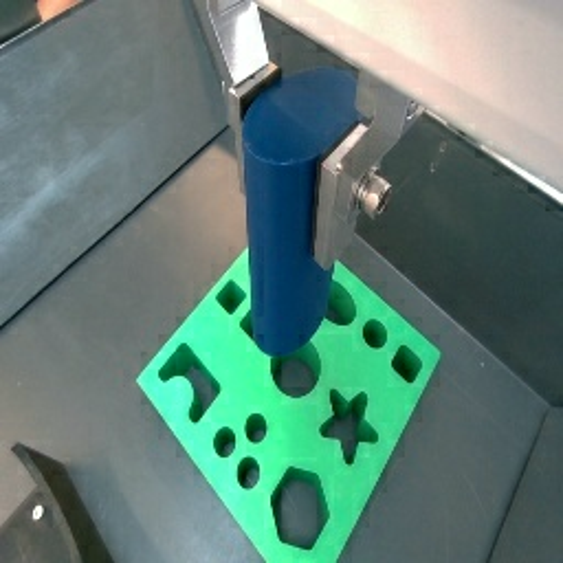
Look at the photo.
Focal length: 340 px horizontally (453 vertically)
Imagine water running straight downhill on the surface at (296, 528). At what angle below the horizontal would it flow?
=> 1 degree.
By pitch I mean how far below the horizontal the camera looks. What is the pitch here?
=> 58 degrees.
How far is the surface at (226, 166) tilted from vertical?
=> 90 degrees.
